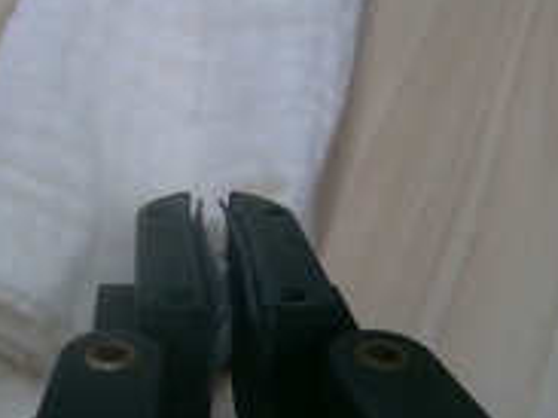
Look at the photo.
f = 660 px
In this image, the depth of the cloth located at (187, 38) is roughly 14.3 cm.
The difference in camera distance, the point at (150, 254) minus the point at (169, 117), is -3.9 cm.
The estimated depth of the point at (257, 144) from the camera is 11.8 cm.
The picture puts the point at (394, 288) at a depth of 13.4 cm.
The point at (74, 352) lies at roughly 6.9 cm from the camera.
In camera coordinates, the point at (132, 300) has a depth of 8.5 cm.
